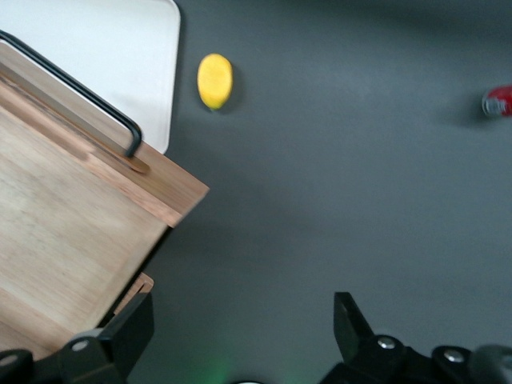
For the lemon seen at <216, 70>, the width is 5.4 centimetres.
